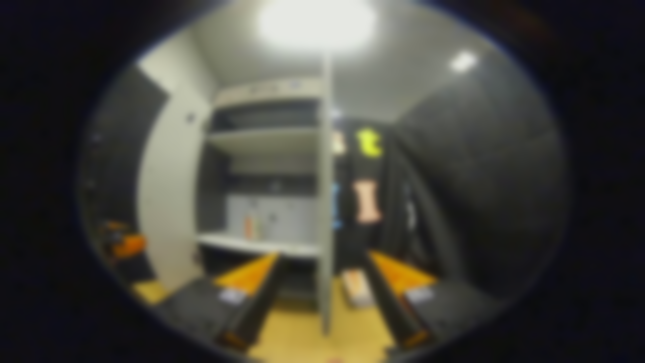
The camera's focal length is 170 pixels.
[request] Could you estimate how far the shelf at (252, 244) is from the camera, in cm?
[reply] Close to 47.5 centimetres.
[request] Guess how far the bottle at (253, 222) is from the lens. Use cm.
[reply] 48.5 centimetres, roughly.
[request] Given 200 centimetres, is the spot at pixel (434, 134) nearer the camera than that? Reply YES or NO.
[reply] YES
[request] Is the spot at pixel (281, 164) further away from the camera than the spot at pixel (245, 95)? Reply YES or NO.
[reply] YES
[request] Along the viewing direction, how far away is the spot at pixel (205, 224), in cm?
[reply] Roughly 50.3 centimetres from the viewpoint.
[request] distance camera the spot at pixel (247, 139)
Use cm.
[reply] Somewhere near 52.8 centimetres.
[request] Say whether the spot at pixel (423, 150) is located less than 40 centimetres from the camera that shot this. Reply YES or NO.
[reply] NO
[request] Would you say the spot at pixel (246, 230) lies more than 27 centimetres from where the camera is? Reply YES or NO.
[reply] YES
